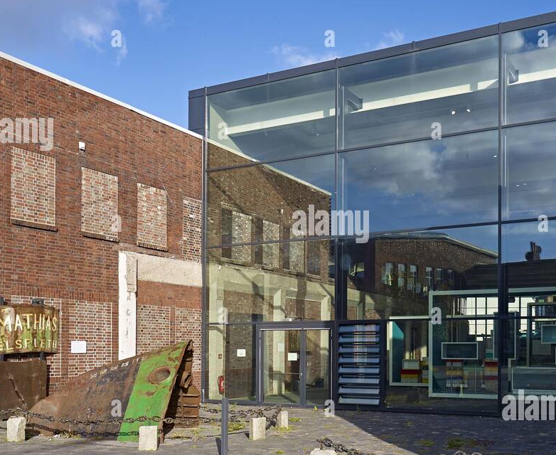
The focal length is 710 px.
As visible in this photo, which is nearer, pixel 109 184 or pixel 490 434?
pixel 490 434

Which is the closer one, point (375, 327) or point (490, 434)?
point (490, 434)

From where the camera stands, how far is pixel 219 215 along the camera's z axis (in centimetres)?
2157

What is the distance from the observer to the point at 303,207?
64.5 ft

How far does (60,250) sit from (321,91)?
8259 mm

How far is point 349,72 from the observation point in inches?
766

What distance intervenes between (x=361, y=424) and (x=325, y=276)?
15.6 feet

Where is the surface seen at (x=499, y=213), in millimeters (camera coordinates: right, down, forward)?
(5357, -341, 16753)

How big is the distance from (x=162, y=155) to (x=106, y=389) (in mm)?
9276

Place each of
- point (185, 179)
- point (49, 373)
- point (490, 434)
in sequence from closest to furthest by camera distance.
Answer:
point (490, 434) < point (49, 373) < point (185, 179)

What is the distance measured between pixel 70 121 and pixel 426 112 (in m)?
9.46

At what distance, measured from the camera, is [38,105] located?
18818mm

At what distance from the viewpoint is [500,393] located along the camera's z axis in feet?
53.1

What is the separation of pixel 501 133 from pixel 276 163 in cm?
647

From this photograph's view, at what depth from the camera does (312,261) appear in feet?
63.8

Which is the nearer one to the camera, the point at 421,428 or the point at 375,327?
the point at 421,428

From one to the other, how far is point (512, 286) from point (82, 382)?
989 cm

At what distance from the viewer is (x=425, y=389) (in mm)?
17365

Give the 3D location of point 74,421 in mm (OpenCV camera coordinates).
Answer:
(-3823, 3654, 13471)

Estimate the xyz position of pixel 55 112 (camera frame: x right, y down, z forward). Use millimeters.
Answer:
(-5802, -3000, 19164)

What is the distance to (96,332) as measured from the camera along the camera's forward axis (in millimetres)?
19491

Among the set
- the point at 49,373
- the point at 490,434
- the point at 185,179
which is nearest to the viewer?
the point at 490,434

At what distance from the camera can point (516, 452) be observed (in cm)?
1131
